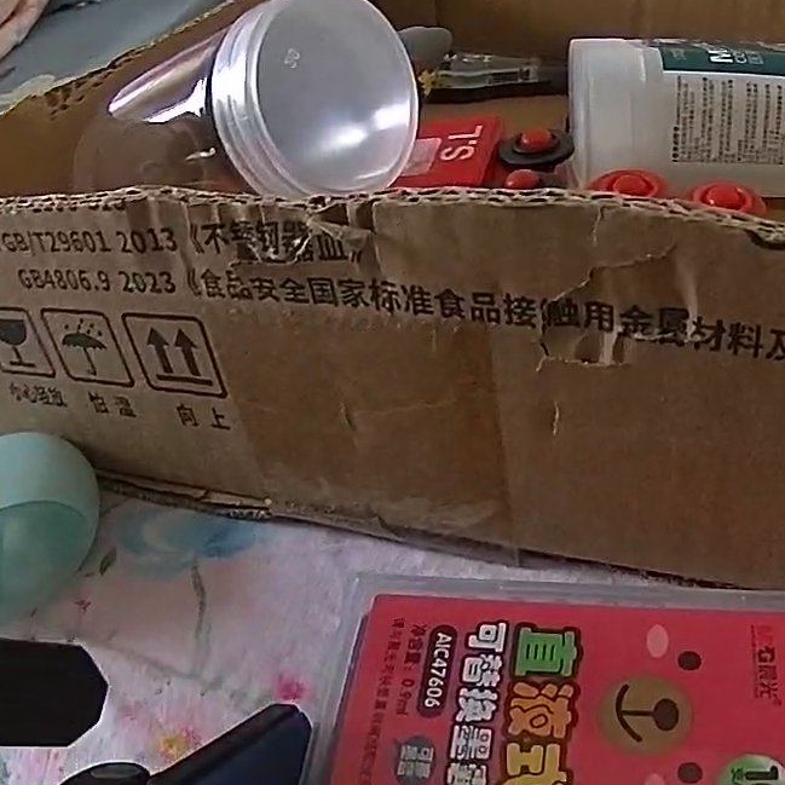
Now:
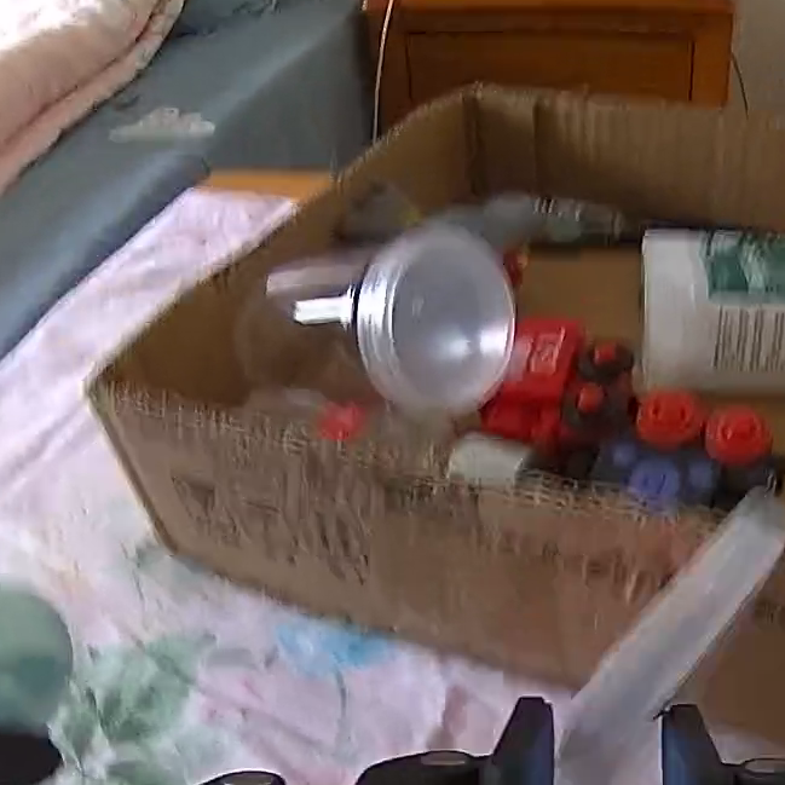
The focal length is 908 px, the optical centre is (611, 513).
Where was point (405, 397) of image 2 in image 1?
[281, 186]
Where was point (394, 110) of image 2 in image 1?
hidden
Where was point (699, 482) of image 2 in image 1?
hidden
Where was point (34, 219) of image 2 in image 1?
out of view
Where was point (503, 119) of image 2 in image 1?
out of view
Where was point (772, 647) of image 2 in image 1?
out of view
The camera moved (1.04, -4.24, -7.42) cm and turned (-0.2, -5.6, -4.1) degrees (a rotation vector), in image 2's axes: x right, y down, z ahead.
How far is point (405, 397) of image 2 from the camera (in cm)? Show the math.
In image 1: (281, 186)
Lens distortion: too large to triangulate
Depth ≈ 25.2 cm
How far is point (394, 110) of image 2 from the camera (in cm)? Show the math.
In image 1: hidden, so can't triangulate
Depth ≈ 111.0 cm
